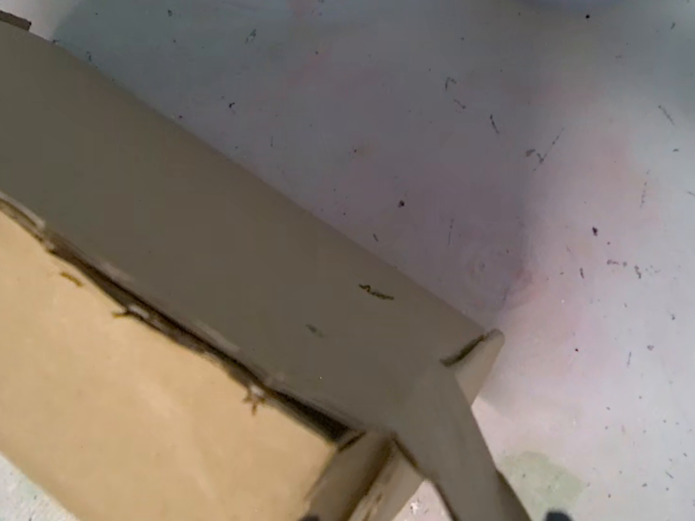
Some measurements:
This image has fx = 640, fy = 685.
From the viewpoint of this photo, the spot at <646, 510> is 11.6 inches away.
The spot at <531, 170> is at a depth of 12.4 inches.
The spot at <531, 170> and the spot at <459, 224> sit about 1.8 inches from each other.
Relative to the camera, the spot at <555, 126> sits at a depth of 12.3 inches.
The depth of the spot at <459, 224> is 12.6 inches.
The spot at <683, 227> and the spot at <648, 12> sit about 4.1 inches from each other.
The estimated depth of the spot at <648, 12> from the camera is 12.1 inches.
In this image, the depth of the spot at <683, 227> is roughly 11.8 inches.
